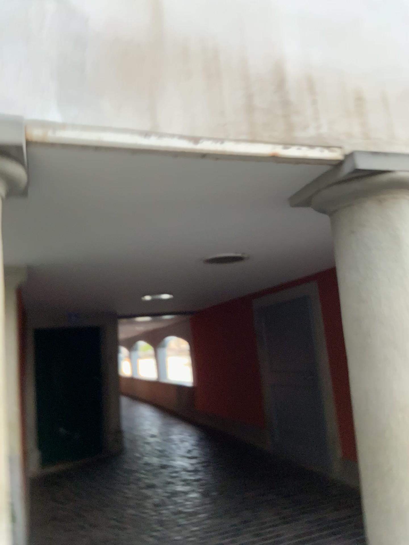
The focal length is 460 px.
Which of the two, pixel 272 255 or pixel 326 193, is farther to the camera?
pixel 272 255

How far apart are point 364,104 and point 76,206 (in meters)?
1.33

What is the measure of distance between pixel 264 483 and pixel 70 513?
1876 mm

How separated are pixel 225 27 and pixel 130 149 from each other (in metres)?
0.62

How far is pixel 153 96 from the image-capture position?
5.15 feet

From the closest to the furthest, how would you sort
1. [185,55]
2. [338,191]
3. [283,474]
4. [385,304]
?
[185,55] → [385,304] → [338,191] → [283,474]

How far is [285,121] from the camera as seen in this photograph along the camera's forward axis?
175 centimetres

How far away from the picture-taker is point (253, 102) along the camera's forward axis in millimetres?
1715

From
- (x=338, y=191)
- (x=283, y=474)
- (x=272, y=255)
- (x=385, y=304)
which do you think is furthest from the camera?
(x=283, y=474)

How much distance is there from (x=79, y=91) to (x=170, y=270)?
103 inches

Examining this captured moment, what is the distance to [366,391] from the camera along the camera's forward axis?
1834mm

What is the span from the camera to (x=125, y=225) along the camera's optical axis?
2502mm

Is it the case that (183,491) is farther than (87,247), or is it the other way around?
(183,491)

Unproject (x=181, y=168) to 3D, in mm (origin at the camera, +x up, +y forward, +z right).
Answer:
(381, 1775, -87)

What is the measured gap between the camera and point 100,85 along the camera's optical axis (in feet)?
4.96

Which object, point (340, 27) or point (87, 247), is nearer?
point (340, 27)

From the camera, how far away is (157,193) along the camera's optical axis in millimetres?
2035

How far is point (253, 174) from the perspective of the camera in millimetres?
1890

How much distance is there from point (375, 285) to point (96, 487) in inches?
160

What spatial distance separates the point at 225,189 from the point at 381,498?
54.4 inches

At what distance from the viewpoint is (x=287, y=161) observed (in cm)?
178

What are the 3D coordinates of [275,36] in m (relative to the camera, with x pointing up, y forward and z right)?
(0.91, 1.81, 0.28)

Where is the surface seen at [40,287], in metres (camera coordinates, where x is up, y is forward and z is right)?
(-0.19, 4.20, -1.49)
